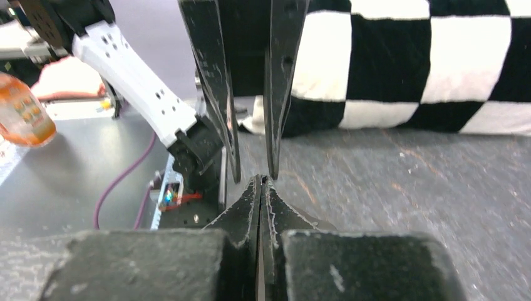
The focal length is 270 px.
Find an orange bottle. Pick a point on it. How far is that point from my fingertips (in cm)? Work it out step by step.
Where the fingertips would meet: pixel (261, 182), depth ≈ 15.0 cm
Orange bottle: pixel (28, 130), depth ≈ 59.2 cm
Forward = object depth − fingertip depth = 59.2 − 15.0 = 44.2 cm
Right of the fingertips ≈ -51.9 cm
Down from the fingertips ≈ -6.4 cm
Distance = √(forward² + right² + down²) = √(44.2² + (-51.9)² + (-6.4)²) = 68.5 cm
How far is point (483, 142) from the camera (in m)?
0.609
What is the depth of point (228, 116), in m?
0.180
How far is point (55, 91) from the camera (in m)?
0.765
